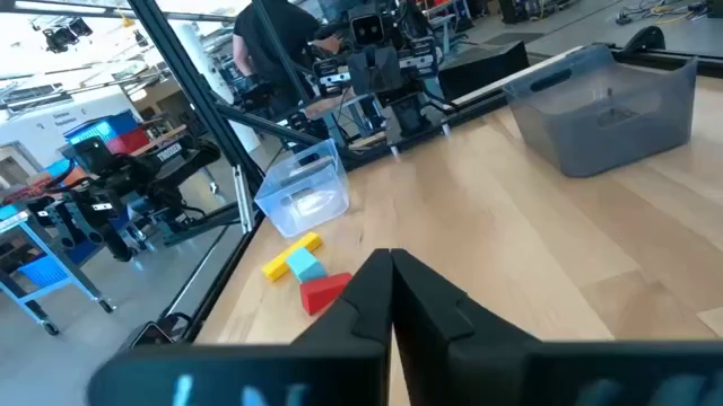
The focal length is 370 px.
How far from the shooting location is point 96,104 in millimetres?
4394

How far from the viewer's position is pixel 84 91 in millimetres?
4327

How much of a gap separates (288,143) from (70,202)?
0.449m

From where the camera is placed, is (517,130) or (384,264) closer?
(384,264)

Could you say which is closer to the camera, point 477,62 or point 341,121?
point 477,62

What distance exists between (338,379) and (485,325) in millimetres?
35

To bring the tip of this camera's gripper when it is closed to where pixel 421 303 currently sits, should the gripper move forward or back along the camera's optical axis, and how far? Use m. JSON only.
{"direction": "back", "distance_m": 0.040}

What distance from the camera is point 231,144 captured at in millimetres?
738

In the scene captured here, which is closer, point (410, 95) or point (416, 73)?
point (416, 73)

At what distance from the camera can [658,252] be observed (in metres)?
0.271

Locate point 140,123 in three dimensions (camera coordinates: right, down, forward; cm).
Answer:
(-232.9, -82.1, 383.4)

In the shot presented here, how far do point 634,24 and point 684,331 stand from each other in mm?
4264

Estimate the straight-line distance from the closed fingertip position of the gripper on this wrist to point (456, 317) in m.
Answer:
0.046

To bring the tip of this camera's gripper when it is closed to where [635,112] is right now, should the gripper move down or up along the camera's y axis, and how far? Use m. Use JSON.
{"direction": "up", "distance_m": 0.104}

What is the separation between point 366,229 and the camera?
0.503m

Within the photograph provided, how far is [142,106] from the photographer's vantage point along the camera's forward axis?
15.188ft

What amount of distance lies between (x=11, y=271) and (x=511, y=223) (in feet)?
13.317

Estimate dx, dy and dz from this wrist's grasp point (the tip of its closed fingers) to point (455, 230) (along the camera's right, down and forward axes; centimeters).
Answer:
(9.7, 1.5, 30.1)

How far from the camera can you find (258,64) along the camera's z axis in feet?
6.722

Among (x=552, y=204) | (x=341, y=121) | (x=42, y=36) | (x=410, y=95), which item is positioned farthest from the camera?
(x=42, y=36)

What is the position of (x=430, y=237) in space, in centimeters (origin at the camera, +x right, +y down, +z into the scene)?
(8.2, 4.2, 42.0)

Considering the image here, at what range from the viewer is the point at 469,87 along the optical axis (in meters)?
2.513

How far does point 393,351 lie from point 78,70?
5.460 m

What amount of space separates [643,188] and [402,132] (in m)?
0.453

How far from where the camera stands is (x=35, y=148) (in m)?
4.093

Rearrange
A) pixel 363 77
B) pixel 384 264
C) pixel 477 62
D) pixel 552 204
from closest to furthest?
pixel 384 264, pixel 552 204, pixel 363 77, pixel 477 62

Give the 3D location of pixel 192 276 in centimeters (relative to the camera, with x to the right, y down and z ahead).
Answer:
(-126.7, 57.7, 274.3)
